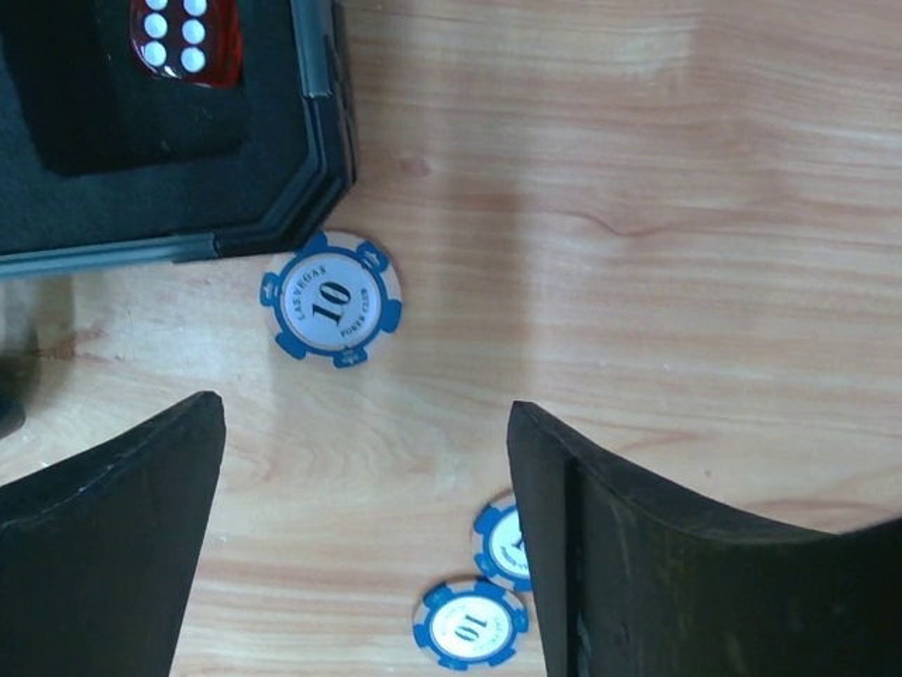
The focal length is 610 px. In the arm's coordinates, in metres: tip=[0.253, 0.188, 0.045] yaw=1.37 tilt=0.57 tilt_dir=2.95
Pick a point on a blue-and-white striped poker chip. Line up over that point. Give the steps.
Blue-and-white striped poker chip: at (329, 285)
Going straight down, the gripper lands at: (369, 363)
Gap right in the picture ≈ -0.010 m
Gap up in the picture ≈ 0.024 m
Picture right, in the arm's axes = (cos(yaw), sin(yaw)) = (cos(1.37), sin(1.37)) = (0.199, 0.980)
Picture up, in the arm's axes = (-sin(yaw), cos(yaw)) = (-0.980, 0.199)
Move = gap right × picture right + gap up × picture up = -0.010 × (0.199, 0.980) + 0.024 × (-0.980, 0.199) = (-0.026, -0.005) m
Target = tip + move = (0.253, 0.188) + (-0.026, -0.005) = (0.227, 0.183) m
Distance to move = √((-0.026)² + (-0.005)²) = 0.026 m
Lined up already (within 0.02 m)? 0.026 ≥ 0.02, so no
